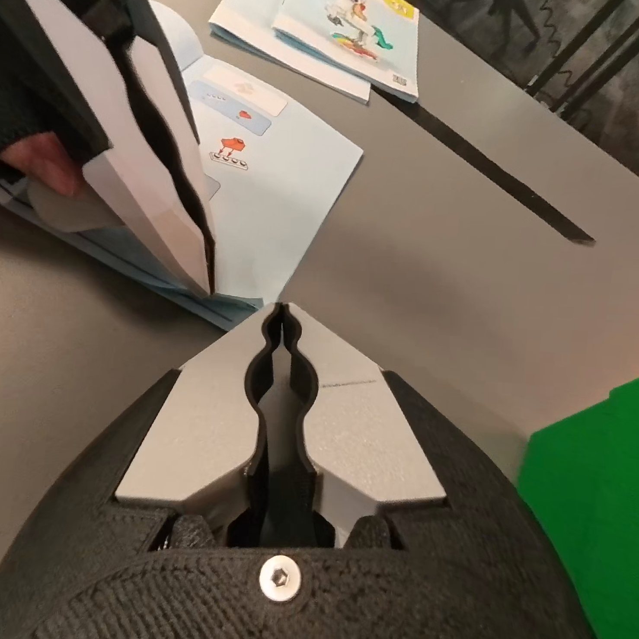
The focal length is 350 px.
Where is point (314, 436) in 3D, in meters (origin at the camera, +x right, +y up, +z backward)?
(-0.001, -0.026, -0.076)

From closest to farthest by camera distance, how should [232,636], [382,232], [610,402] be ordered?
[232,636] < [610,402] < [382,232]

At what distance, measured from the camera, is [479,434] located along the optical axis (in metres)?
0.188

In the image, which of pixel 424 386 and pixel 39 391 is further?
pixel 424 386

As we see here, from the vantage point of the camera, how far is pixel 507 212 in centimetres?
29.0

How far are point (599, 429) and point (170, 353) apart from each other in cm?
18.1

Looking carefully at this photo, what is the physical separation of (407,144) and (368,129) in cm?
3.3

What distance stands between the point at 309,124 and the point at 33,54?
18.3cm

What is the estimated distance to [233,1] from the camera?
0.271 m

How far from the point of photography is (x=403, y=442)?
3.00 inches

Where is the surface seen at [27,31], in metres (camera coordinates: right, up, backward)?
(-0.076, 0.074, -0.087)

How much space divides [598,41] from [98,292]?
14.148ft

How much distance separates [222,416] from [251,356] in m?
0.025

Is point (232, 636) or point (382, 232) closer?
point (232, 636)

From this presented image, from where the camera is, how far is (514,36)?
7.982 feet

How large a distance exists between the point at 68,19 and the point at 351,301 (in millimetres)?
153

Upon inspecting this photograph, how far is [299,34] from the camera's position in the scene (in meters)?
0.279

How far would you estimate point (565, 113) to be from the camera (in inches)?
78.11

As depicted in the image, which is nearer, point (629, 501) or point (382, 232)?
point (629, 501)

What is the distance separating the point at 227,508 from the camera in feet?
0.220

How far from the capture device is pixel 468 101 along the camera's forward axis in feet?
1.133

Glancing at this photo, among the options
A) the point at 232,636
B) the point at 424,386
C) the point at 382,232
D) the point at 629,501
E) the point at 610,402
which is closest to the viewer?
the point at 232,636

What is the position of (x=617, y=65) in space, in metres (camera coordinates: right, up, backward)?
(1.353, 1.159, -1.828)
